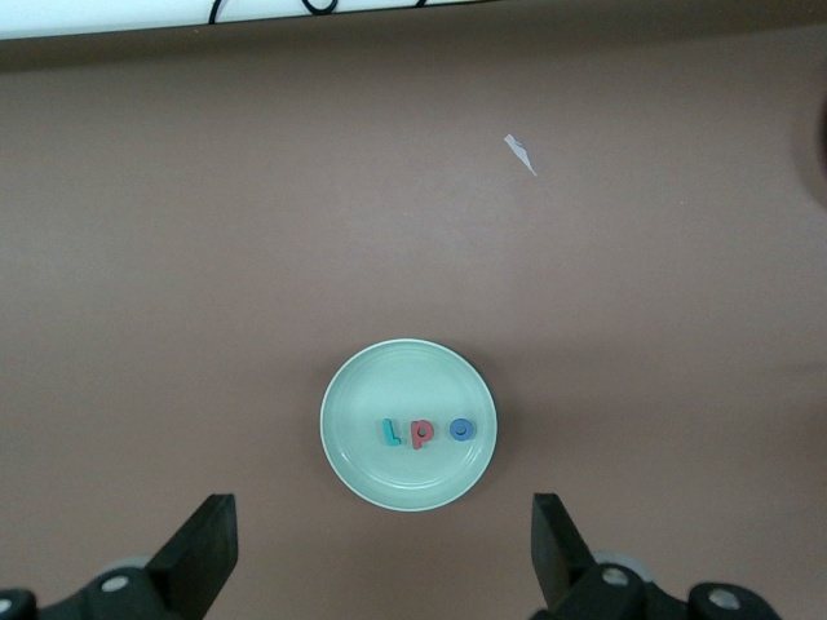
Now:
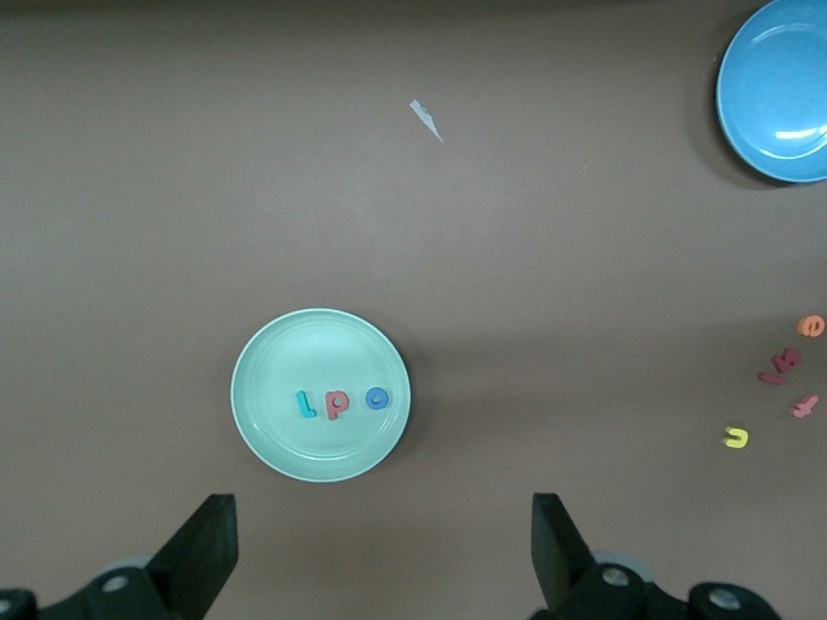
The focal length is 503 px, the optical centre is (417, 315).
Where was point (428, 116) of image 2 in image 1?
[522, 150]
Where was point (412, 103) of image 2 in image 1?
[507, 138]
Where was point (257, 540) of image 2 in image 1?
[337, 564]
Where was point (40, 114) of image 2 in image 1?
[156, 149]
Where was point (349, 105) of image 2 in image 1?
[444, 139]
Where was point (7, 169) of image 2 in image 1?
[124, 200]
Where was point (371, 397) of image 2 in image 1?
[456, 427]
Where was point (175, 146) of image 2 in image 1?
[275, 179]
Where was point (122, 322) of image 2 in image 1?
[218, 345]
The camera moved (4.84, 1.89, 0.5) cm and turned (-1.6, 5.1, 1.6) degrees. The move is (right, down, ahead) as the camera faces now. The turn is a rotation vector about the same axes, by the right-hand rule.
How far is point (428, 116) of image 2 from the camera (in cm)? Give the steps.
Match in image 1: (522, 150)
Lens distortion: small
Corrected for the turn = (522, 150) rotated by (1.6, -5.1, -1.6) degrees = (472, 134)
Disparity in x = 472 - 428 = 44 px
Pixels from centre = 472 - 417 = 55 px
Depth = (focal length * move right - pixels from centre * move ahead) / disparity = (503 * 4.84 - 55 * 0.5) / 44 = (2434.52 - 27.5) / 44 = 2407.02 / 44 = 54.7 cm
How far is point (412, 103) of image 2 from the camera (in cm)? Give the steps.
Match in image 1: (507, 138)
Lens distortion: small
Corrected for the turn = (507, 138) rotated by (1.6, -5.1, -1.6) degrees = (457, 122)
Disparity in x = 457 - 412 = 45 px
Pixels from centre = 457 - 417 = 40 px
Depth = (focal length * move right - pixels from centre * move ahead) / disparity = (503 * 4.84 - 40 * 0.5) / 45 = (2434.52 - 20) / 45 = 2414.52 / 45 = 53.7 cm
